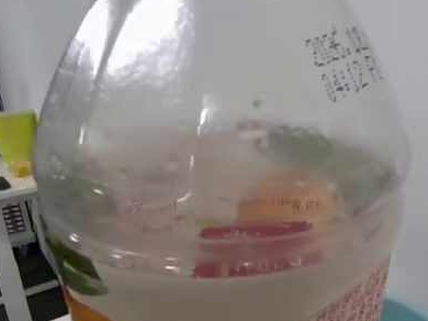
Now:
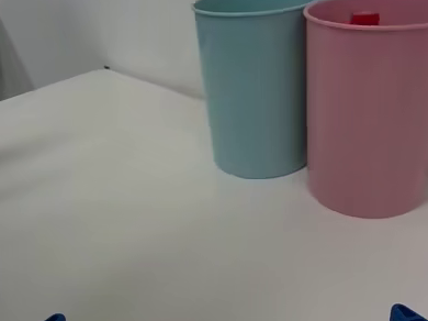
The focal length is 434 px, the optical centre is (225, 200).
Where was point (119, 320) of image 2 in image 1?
out of view
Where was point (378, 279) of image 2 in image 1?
out of view
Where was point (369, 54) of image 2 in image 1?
out of view
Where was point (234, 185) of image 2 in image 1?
out of view
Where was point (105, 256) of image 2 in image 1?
out of view
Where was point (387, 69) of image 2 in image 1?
out of view
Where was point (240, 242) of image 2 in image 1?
out of view
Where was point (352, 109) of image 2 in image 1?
out of view
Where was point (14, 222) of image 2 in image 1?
out of view
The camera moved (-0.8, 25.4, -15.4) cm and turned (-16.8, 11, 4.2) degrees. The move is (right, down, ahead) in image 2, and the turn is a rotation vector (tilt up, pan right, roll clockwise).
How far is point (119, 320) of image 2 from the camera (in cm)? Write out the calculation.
Match in image 1: out of view, so can't triangulate
Depth by eye ~ 41.7 cm
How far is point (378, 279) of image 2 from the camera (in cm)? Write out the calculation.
Match in image 1: out of view, so can't triangulate
Depth by eye ~ 43.1 cm
